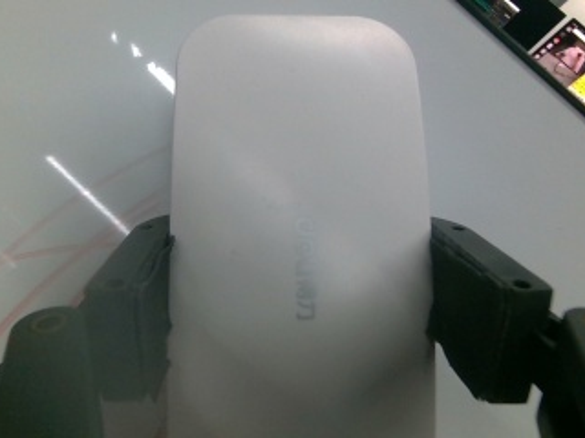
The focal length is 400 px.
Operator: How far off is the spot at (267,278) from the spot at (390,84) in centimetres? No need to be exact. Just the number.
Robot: 5
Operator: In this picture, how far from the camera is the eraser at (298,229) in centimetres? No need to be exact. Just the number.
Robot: 9
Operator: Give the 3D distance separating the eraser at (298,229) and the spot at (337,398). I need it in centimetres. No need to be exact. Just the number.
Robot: 4
